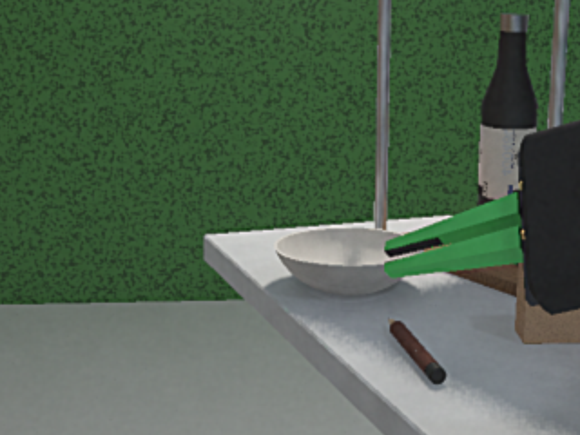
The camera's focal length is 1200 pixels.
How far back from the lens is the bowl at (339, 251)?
46.8 inches
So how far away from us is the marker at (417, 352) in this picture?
36.3 inches
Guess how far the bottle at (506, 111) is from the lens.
48.7 inches
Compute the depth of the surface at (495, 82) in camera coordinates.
49.1 inches
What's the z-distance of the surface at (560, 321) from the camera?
38.1 inches
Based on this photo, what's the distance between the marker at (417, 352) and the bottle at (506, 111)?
15.8 inches
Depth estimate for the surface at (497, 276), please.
44.1 inches
